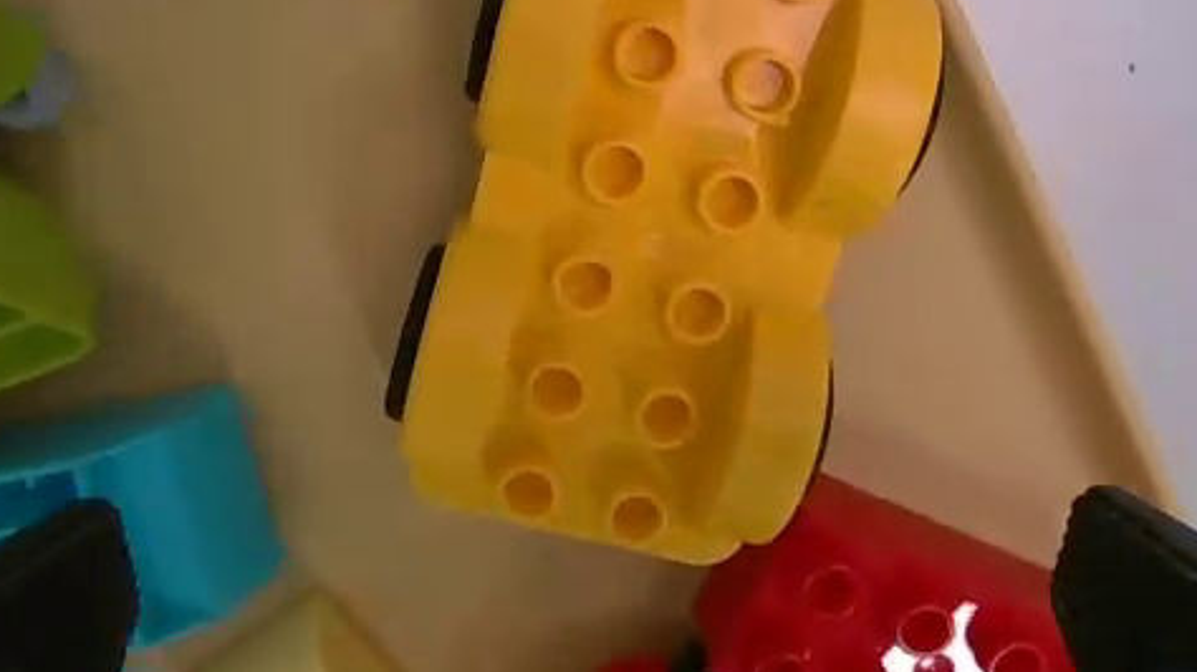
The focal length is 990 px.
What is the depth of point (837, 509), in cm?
15.8
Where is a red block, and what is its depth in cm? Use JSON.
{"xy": [892, 630], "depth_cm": 15.2}
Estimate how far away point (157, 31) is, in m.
0.15
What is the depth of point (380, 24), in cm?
15.3
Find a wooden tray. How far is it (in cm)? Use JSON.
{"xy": [258, 168], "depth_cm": 15.8}
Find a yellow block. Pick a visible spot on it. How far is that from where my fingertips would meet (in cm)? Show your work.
Where the fingertips would meet: pixel (597, 549), depth ≈ 9.5 cm
Yellow block: pixel (713, 74), depth ≈ 13.2 cm
Ahead = object depth - fingertip depth = 13.2 - 9.5 = 3.7 cm
Right of the fingertips ≈ 1.6 cm
Down from the fingertips ≈ -5.0 cm
Straight-line distance = sqrt(ahead^2 + right^2 + down^2) = sqrt(3.7^2 + 1.6^2 + (-5.0)^2) = 6.4 cm
